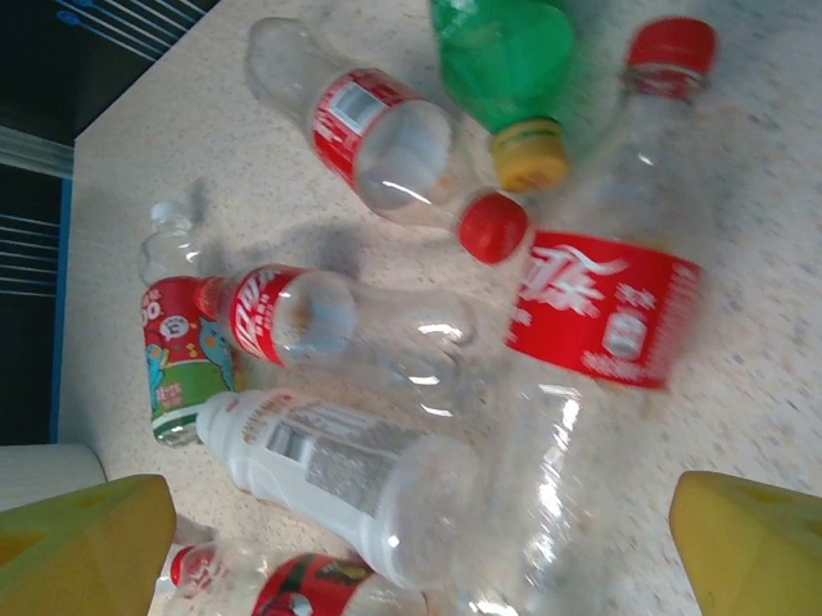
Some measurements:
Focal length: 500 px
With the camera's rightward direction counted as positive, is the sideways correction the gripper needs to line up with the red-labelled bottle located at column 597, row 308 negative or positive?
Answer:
positive
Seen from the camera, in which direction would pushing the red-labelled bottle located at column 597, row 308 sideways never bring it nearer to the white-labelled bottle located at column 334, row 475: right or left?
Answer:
right
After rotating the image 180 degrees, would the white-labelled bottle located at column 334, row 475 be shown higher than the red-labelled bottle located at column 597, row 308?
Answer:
yes
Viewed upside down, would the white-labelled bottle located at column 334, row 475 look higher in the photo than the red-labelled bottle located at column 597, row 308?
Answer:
yes
